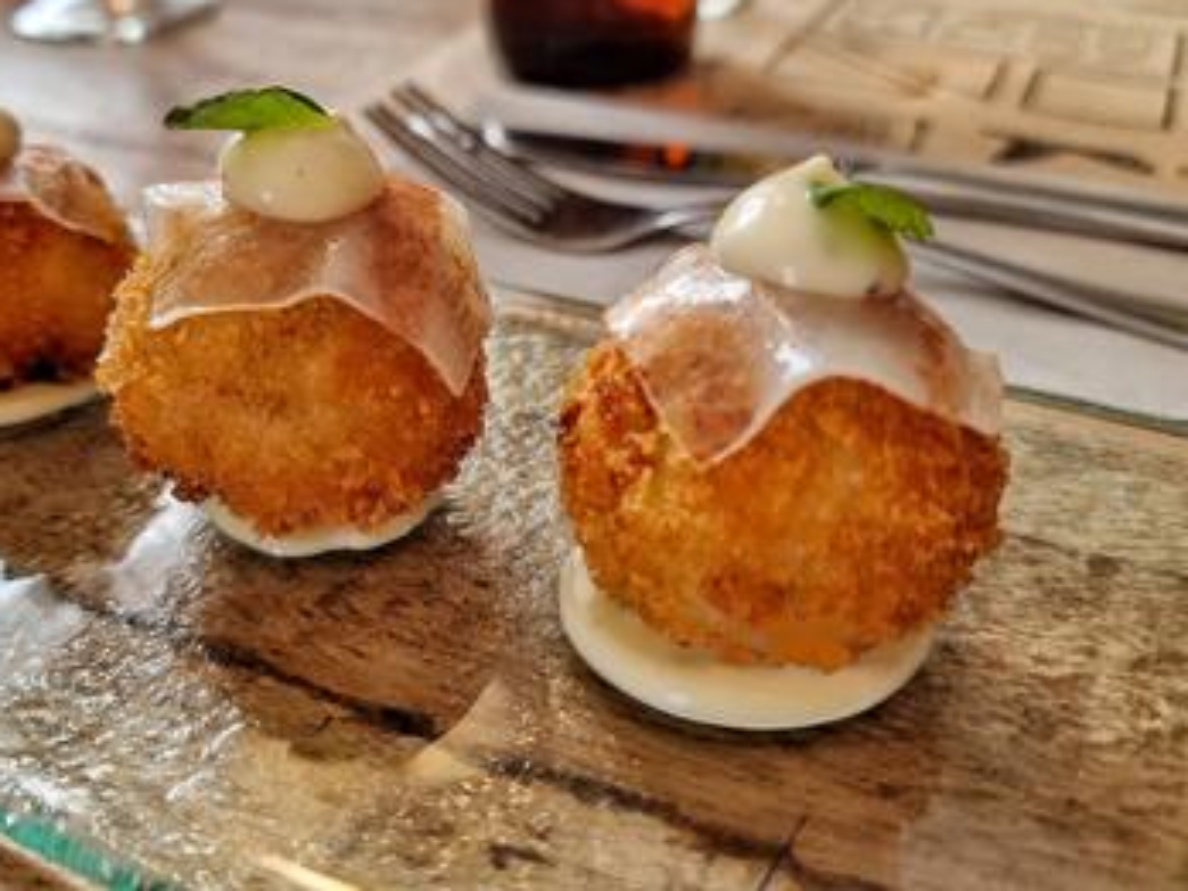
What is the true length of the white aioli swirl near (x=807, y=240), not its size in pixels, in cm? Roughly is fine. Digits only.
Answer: 2
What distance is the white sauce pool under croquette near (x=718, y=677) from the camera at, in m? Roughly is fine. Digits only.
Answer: 0.26
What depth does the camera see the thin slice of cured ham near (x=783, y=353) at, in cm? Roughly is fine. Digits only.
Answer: 25
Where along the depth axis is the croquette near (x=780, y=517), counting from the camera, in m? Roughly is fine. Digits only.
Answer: 0.25
